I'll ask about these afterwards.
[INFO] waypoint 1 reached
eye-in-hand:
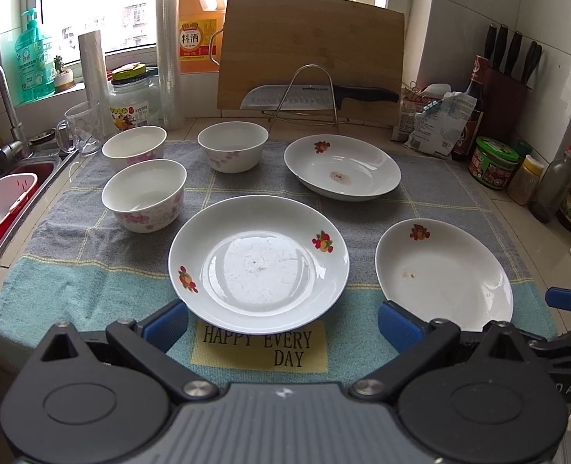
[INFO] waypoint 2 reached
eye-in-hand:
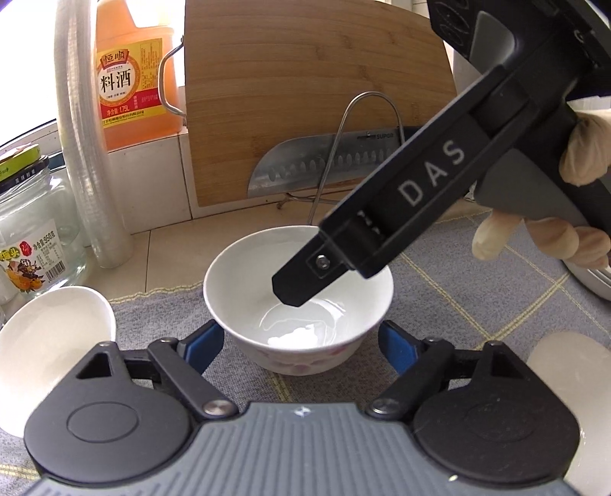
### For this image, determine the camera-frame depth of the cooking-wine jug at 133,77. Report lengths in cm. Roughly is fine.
~22 cm.

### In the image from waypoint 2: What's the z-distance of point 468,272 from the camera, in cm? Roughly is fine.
~24 cm.

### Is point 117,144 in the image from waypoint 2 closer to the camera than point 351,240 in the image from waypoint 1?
Yes.

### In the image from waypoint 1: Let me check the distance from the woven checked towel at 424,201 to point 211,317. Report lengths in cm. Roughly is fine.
~36 cm.

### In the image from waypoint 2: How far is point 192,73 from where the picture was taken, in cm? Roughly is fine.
~20 cm.

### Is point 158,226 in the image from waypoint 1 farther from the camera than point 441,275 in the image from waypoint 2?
Yes.

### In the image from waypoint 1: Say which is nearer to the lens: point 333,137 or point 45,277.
Point 45,277.

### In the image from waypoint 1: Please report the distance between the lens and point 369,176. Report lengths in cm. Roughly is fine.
~44 cm.

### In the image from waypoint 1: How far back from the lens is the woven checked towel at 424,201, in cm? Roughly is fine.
~42 cm.

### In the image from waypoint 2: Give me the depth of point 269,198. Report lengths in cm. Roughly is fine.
~36 cm.

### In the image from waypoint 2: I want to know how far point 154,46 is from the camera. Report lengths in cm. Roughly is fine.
~21 cm.

